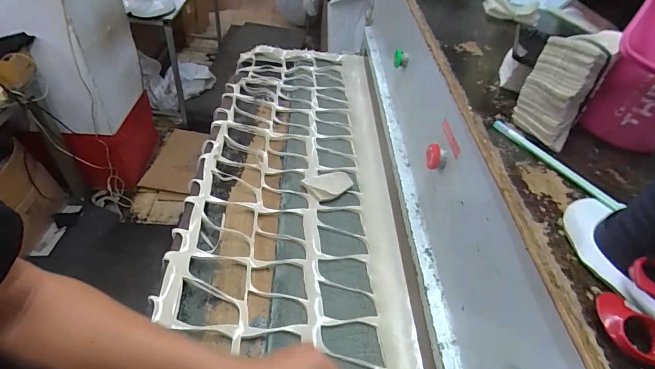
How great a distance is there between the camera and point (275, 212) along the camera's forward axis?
0.720 meters

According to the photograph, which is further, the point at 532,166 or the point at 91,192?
the point at 91,192

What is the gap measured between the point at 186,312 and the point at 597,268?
1.755 feet

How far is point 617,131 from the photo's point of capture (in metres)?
0.442

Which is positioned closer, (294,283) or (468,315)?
(468,315)

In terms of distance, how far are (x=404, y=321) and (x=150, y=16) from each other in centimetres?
234.9

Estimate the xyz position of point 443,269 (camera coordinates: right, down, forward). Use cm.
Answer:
(17.2, 12.5, 53.3)

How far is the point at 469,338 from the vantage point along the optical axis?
0.462 metres

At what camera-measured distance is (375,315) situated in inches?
23.07

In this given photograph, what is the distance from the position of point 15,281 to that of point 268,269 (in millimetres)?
355

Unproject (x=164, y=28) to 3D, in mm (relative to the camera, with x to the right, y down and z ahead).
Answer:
(-1020, -974, 2256)

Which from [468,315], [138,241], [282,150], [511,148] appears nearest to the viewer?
[511,148]

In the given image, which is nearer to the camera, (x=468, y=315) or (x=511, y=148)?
(x=511, y=148)

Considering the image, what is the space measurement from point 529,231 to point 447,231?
0.230 metres

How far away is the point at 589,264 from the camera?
29.9 centimetres

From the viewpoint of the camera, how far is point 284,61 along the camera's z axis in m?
1.253

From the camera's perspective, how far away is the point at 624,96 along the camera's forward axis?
0.426 m

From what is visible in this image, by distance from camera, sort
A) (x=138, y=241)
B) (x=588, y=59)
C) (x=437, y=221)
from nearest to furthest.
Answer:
(x=588, y=59), (x=437, y=221), (x=138, y=241)

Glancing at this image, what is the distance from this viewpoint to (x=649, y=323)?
0.252 m

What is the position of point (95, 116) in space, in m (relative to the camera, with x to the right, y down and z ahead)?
(-1.119, -0.326, 1.738)

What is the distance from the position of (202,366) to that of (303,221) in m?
0.367

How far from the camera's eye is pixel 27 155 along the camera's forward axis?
1.767 meters

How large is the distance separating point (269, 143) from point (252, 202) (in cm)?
20.4
